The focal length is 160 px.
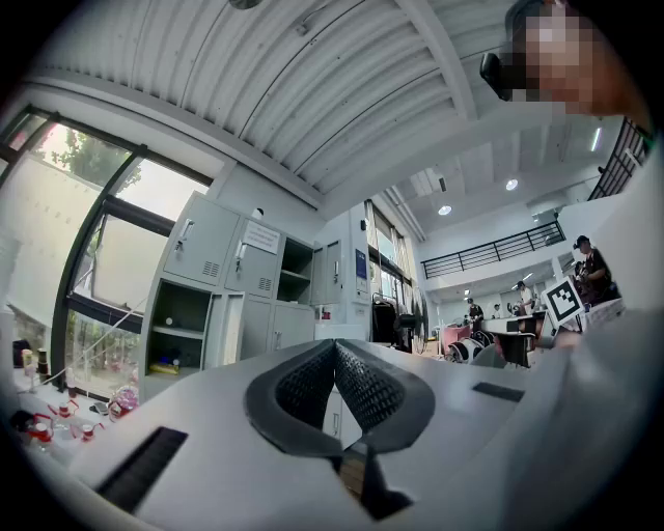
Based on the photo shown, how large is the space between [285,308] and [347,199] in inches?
56.62

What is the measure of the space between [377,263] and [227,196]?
3148 millimetres

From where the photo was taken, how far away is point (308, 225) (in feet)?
6.17

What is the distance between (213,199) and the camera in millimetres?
708

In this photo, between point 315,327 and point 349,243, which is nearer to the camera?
point 315,327

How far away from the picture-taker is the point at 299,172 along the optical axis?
1.71 m

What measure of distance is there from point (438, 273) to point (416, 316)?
528.4 cm

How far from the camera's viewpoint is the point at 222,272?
68.4 centimetres

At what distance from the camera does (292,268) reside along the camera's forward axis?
1.39 m

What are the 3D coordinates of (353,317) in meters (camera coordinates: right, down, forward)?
(0.311, 0.726, 2.051)

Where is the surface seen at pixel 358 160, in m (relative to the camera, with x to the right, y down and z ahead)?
(0.314, -1.162, 1.547)

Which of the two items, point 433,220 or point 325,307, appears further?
point 433,220

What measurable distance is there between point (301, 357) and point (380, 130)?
6.088 feet

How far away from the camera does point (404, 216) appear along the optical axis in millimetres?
5291

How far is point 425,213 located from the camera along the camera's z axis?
5245 mm

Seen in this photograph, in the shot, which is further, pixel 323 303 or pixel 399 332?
pixel 399 332

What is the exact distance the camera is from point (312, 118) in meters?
1.14
